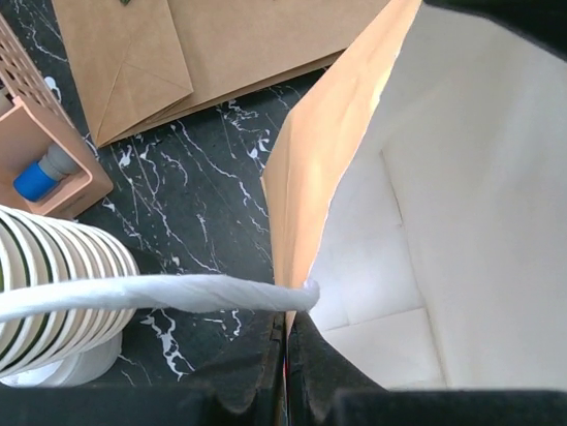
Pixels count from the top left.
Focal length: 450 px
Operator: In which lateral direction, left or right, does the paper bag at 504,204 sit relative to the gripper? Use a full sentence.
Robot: In this image, the paper bag at 504,204 sits on the gripper's right.
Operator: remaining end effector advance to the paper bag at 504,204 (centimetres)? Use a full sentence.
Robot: The approach-axis offset between the TCP and the paper bag at 504,204 is 18.3 cm.
